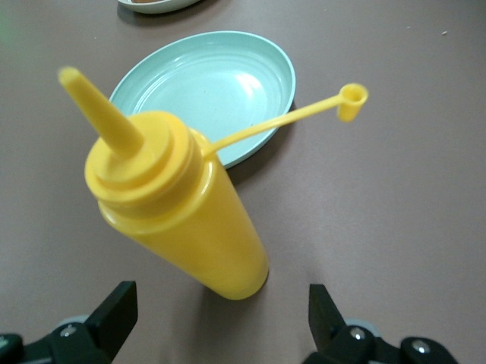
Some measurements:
(1) Is the yellow squeeze bottle left or right of the robot hand?
A. left
B. right
Solution: A.
(2) From the gripper's perspective, how far above or below its aim is the yellow squeeze bottle?
A. down 69 mm
B. up 69 mm
Solution: B.
